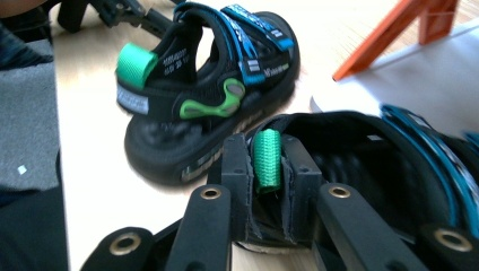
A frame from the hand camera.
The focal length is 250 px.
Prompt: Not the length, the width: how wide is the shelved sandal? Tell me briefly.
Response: Maybe 8.6 cm.

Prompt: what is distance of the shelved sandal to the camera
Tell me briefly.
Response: The depth is 14.6 cm.

